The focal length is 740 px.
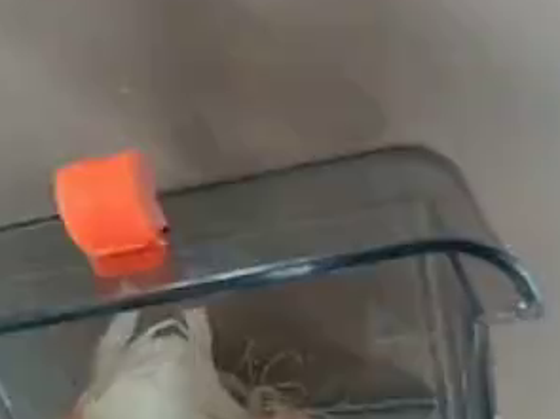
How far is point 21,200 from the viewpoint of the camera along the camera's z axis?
212 mm

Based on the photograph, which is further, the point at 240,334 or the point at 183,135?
the point at 240,334

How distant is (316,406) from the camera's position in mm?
251

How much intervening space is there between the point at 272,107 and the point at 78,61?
5.3 cm

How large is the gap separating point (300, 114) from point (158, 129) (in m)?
0.039

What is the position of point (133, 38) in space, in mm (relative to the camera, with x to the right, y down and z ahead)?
(-38, -44, 188)

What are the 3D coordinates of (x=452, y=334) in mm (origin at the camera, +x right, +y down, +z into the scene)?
(54, 39, 233)

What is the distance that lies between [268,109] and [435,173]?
0.158 ft

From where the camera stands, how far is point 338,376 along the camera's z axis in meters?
0.244

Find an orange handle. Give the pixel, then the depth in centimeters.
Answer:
(111, 211), 12.8 centimeters

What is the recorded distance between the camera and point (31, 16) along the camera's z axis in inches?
7.29

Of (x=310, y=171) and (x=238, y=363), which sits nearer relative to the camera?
(x=310, y=171)

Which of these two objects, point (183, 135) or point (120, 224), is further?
point (183, 135)

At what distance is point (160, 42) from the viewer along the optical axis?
0.189m

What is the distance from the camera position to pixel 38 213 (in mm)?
214

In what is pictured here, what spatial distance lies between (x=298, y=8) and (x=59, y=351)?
0.134m

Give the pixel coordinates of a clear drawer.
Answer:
(452, 328)

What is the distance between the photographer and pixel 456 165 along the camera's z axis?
0.676 ft

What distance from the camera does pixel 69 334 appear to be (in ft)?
0.766
